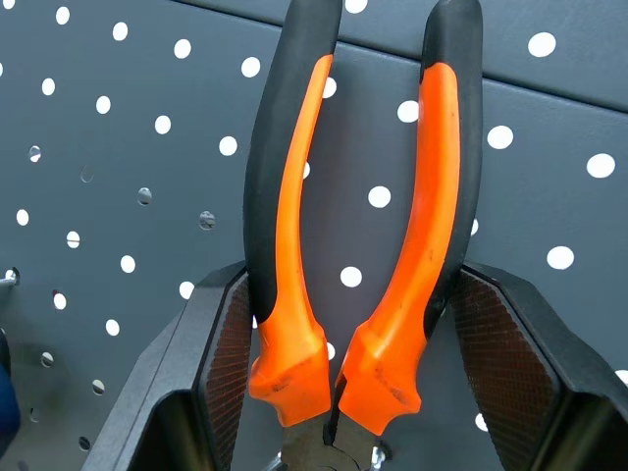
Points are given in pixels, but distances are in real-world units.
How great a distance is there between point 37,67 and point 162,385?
13.9cm

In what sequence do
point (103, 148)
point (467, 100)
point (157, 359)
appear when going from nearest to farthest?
point (157, 359) → point (467, 100) → point (103, 148)

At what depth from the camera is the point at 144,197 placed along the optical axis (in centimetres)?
12.6

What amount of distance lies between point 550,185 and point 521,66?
3.2 centimetres

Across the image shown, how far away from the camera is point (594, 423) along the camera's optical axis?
0.06 meters

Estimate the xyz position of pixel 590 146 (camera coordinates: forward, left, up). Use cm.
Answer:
(9.6, -7.0, 2.2)

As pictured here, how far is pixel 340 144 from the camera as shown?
0.11 m

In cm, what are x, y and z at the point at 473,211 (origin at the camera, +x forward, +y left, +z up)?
(8.6, -3.7, 0.5)

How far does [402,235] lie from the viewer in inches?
4.19

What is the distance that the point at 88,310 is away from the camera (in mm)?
134

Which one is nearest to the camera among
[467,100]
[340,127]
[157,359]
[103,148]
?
[157,359]

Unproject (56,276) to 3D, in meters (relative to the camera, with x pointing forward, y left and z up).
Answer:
(0.138, 0.091, -0.015)

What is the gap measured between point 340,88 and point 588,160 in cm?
6.7

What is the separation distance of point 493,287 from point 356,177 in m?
0.05

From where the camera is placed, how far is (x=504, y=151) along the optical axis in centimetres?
10.1

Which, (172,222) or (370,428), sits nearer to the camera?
(370,428)

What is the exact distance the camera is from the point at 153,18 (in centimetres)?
12.5

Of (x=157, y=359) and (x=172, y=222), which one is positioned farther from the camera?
(x=172, y=222)

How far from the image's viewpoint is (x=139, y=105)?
0.415 feet

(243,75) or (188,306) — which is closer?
(188,306)

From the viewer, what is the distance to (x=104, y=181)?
0.13 m

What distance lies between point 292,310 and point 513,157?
0.07 m

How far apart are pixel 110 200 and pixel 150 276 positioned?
3.0 centimetres
